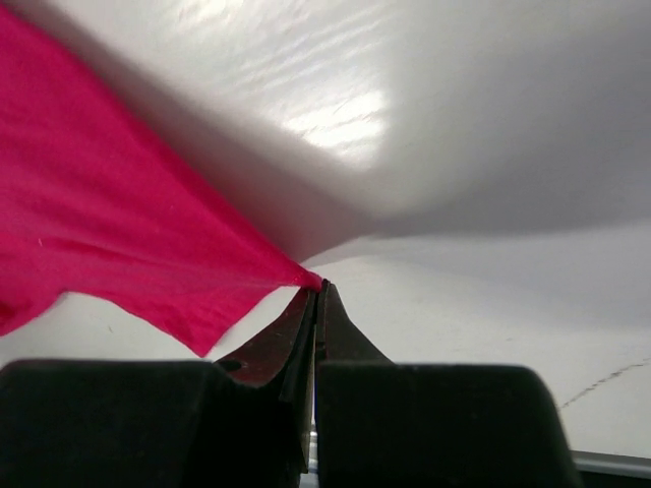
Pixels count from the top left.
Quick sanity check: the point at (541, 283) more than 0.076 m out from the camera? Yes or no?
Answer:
yes
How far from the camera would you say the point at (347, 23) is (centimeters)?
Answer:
11.5 cm
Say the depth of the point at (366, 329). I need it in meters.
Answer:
0.199 m
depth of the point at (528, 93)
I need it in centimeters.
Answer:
11.1 cm
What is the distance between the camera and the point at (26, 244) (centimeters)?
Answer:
23.5 cm
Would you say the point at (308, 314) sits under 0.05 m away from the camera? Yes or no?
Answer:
no
